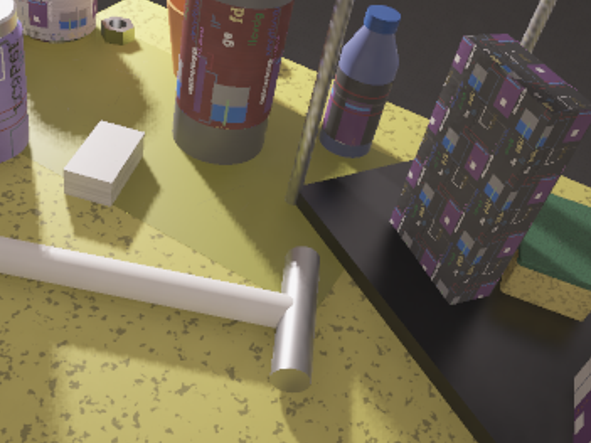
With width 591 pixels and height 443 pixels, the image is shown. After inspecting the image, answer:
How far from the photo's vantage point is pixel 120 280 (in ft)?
1.496

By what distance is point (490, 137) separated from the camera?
44.1 cm

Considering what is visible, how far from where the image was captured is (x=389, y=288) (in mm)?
510

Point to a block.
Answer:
[103, 164]

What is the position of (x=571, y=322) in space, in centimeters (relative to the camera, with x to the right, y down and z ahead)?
(21.3, 7.7, 52.4)

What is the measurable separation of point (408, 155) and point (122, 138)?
284 millimetres

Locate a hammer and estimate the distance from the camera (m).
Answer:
(117, 280), 0.456 m

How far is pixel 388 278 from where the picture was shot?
20.39 inches

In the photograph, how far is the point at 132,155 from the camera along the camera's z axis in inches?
21.79

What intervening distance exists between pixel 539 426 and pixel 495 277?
111mm

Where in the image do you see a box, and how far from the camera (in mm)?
(487,164), 448 mm

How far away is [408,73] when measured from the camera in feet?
8.174

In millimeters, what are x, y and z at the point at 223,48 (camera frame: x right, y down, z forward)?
(-57, -138, 521)

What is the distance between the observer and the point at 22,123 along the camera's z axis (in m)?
0.539

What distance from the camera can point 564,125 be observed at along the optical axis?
1.327 feet

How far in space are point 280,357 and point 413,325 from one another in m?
0.109
